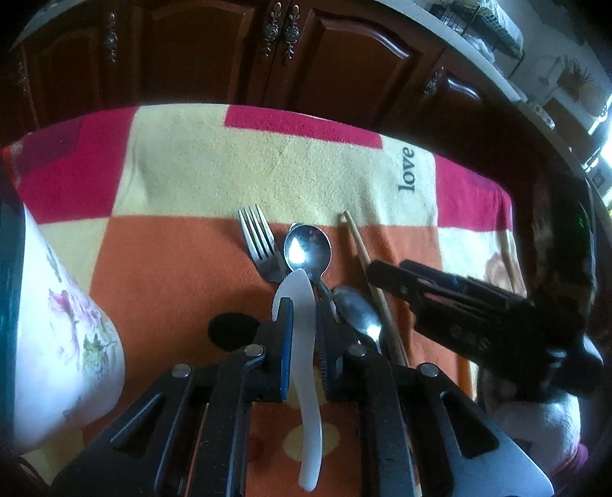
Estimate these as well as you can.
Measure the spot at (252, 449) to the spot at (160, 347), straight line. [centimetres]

Estimated: 9.2 cm.

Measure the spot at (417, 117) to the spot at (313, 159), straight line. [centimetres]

Estimated: 59.6 cm.

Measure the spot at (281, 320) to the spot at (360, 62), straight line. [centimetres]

Estimated: 61.1 cm.

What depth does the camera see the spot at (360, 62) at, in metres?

Looks like 0.431 m.

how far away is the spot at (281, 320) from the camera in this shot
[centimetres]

It's roughly 10.3 cm from the lens.

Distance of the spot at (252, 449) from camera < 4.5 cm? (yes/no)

No

